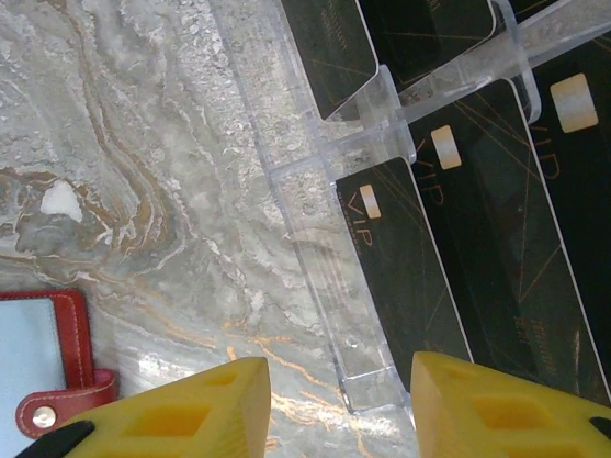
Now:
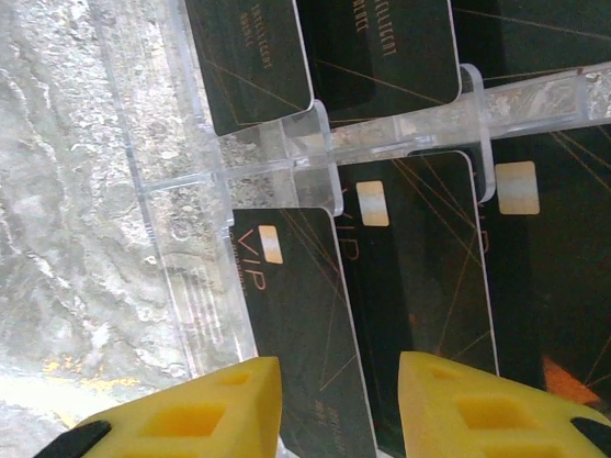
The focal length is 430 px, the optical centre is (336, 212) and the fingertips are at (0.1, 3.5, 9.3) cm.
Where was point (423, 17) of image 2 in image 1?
out of view
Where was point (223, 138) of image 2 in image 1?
[329, 122]
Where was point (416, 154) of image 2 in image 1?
[473, 92]
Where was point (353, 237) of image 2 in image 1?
[437, 183]
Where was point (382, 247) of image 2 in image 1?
[460, 187]
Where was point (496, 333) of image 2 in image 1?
[567, 246]
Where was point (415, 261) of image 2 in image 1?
[490, 193]
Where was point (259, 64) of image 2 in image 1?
[339, 48]
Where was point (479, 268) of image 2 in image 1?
[541, 184]
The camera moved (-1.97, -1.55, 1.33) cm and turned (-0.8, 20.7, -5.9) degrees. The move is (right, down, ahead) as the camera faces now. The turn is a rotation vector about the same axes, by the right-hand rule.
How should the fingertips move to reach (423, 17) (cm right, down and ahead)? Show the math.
Same point in image 1: out of view, so can't triangulate
Depth ≈ 8.2 cm
Right of the camera = (x - centre x) × depth / focal length = (423 - 336) × 8.2 / 430 = 1.7 cm
Down from the camera = (y - centre y) × depth / focal length = (17 - 212) × 8.2 / 430 = -3.7 cm
From the fingertips = (right, down, depth) - fingertips = (1.7, -3.7, 8.2) - (0.1, 3.5, 9.3) = (1.6, -7.2, -1.1) cm
If I closed now, would that point be between the fingertips? no
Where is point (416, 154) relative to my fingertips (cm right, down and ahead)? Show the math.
Same point in image 1: (473, 92)
Lens distortion: small
Corrected for the turn = (473, 92) rotated by (0.8, -20.7, 5.9) degrees = (325, 98)
Disparity in x = 325 - 416 = -91 px
Pixels from centre = 325 - 336 = -11 px
Depth = (focal length × move right - pixels from centre × move ahead) / disparity = (430 × (-1.97) - (-11) × 1.33) / (-91) = (-847.1 - (-14.63)) / (-91) = -832.47 / (-91) = 9.1 cm
Right of the camera = (x - centre x) × depth / focal length = (416 - 336) × 9.1 / 430 = 1.7 cm
Down from the camera = (y - centre y) × depth / focal length = (154 - 212) × 9.1 / 430 = -1.2 cm
From the fingertips = (right, down, depth) - fingertips = (1.7, -1.2, 9.1) - (0.1, 3.5, 9.3) = (1.6, -4.7, -0.2) cm
If I closed now, would that point be between the fingertips? no
